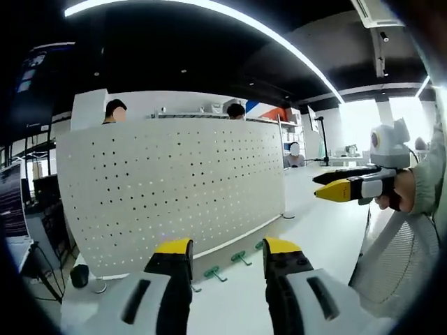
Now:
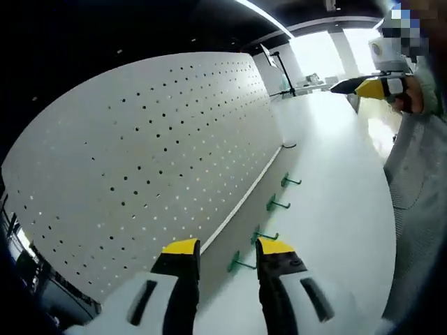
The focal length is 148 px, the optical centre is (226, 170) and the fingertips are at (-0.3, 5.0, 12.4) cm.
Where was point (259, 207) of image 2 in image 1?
[228, 256]
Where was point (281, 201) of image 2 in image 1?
[248, 258]
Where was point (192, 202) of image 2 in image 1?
[180, 230]
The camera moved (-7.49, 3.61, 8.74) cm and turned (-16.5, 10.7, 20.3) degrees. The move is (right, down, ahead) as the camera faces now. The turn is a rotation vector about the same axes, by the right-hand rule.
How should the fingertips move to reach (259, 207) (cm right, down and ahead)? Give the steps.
In image 1: (228, 256)
Lens distortion: too large to triangulate
Estimated depth ~ 32.0 cm
Right of the camera ~ 7.4 cm
Down from the camera ~ 8.3 cm
From the fingertips = (right, down, depth) - fingertips = (7.4, 8.3, 32.0) - (-0.3, 5.0, 12.4) = (7.7, 3.3, 19.6) cm
Is that point where the fingertips would close? no
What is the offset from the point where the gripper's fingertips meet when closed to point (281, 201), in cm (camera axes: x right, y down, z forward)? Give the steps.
In image 1: (248, 258)
Lens distortion: too large to triangulate
Estimated depth ~ 30.6 cm
Right of the camera ~ 12.2 cm
Down from the camera ~ 6.7 cm
From the fingertips = (right, down, depth) - fingertips = (12.2, 6.7, 30.6) - (-0.3, 5.0, 12.4) = (12.5, 1.7, 18.2) cm
Is that point where the fingertips would close? no
